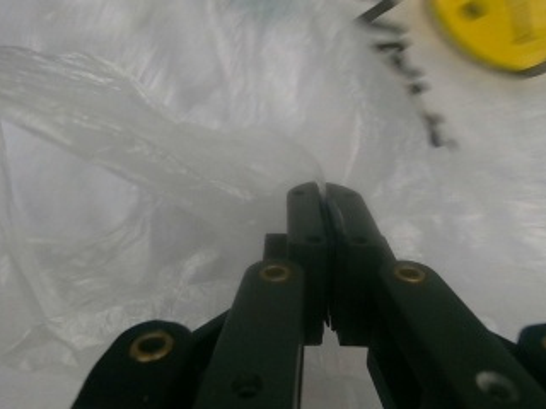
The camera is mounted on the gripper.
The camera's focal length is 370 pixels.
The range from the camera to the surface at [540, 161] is 7in.
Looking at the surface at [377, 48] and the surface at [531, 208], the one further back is the surface at [377, 48].
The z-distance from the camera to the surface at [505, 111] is 7in.
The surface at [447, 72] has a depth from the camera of 8in.
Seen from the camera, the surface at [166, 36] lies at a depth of 8in.
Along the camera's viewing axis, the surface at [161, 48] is 8in out.
